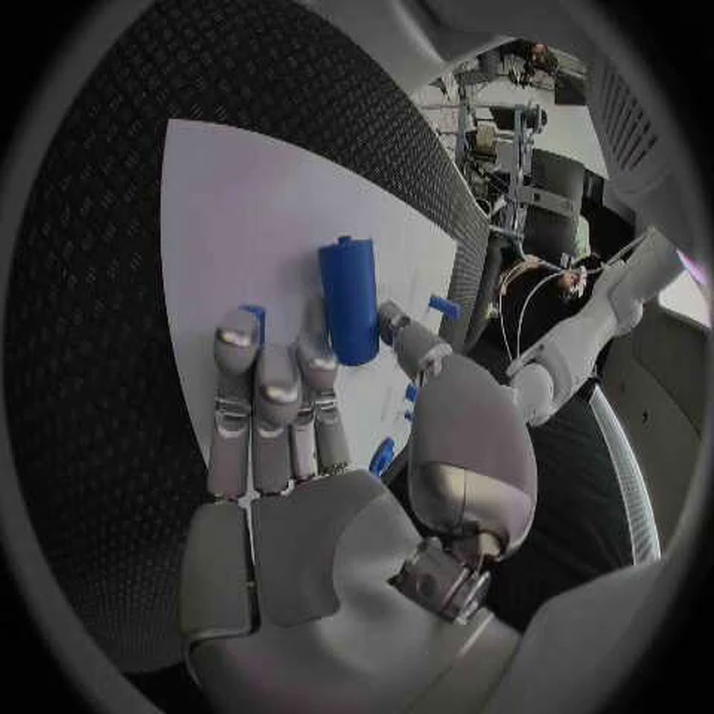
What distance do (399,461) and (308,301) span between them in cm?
46.0

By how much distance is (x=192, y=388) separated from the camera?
0.286 feet

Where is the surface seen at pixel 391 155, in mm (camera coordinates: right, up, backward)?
(35, 138, -137)

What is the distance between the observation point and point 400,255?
0.183 meters

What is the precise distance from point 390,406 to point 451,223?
24.9 centimetres

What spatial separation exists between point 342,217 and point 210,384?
11.7 cm

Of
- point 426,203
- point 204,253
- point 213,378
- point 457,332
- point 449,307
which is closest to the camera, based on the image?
point 204,253

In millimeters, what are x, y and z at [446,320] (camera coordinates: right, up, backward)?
(199, 58, -386)

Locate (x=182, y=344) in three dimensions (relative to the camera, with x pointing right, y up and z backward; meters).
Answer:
(-0.083, 0.004, -0.077)

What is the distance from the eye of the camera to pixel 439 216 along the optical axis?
230 millimetres

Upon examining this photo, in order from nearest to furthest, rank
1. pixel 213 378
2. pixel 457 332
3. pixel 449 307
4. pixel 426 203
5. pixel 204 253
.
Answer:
pixel 204 253 < pixel 213 378 < pixel 426 203 < pixel 449 307 < pixel 457 332

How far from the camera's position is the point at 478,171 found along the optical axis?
84.8 centimetres

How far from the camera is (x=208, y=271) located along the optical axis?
7.8 centimetres

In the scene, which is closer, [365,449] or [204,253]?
[204,253]

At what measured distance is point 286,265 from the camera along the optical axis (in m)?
0.107

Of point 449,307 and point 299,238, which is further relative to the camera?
point 449,307

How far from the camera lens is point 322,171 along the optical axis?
0.332 ft

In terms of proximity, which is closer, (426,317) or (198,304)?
(198,304)

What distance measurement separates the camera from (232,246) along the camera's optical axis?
82 mm

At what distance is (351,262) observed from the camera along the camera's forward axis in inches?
4.14

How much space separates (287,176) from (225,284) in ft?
0.188

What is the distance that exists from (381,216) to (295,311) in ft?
0.313

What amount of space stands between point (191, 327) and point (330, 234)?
9.4 centimetres
